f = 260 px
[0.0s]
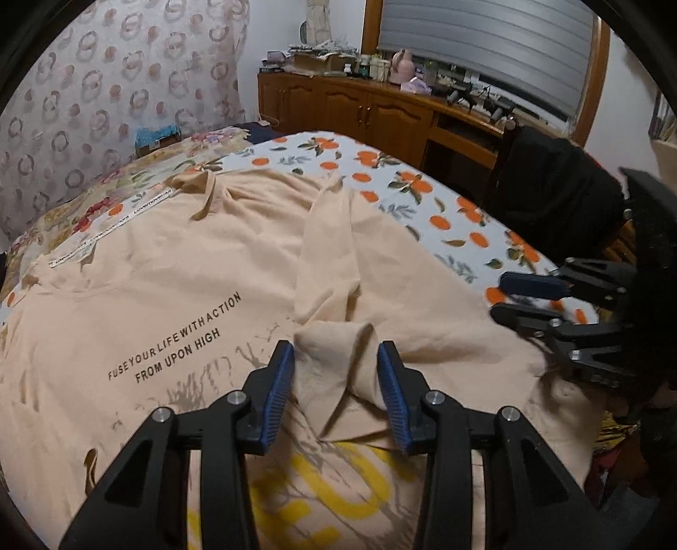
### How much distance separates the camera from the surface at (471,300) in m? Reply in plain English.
0.173 m.

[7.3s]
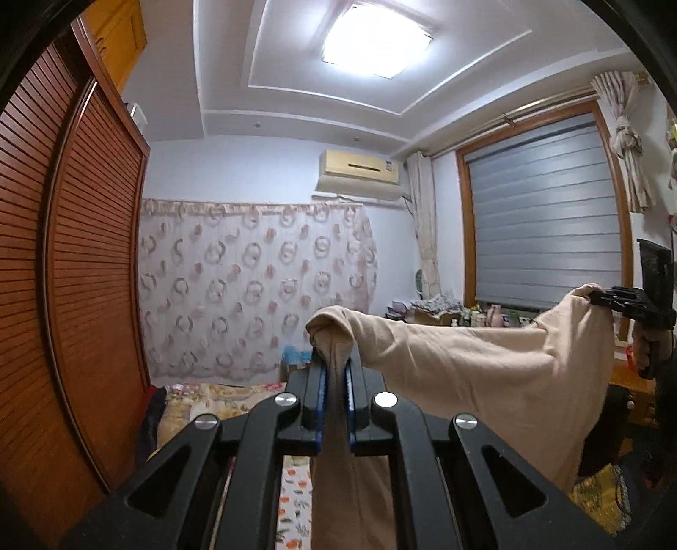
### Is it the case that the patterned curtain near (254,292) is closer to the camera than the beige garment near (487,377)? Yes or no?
No

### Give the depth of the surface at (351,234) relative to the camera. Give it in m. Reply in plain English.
Looks like 2.473 m.

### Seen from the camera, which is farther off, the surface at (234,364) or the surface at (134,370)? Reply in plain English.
Looks like the surface at (234,364).

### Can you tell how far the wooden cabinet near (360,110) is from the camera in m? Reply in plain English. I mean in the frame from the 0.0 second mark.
Looks like 1.198 m.

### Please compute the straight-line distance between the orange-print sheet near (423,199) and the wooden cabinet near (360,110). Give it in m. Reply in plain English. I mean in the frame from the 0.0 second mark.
Looks like 1.271 m.

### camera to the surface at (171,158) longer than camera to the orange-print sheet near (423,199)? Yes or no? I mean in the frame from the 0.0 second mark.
Yes

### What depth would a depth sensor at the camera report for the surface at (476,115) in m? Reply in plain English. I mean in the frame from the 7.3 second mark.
Around 1.554 m.

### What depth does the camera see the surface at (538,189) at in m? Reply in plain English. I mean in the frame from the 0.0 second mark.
It's roughly 0.481 m from the lens.

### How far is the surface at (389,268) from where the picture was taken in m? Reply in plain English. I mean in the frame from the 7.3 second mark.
Maybe 2.682 m.

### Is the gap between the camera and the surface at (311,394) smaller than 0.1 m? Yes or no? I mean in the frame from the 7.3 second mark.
Yes

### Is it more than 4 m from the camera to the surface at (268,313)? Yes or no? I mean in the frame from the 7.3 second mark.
No

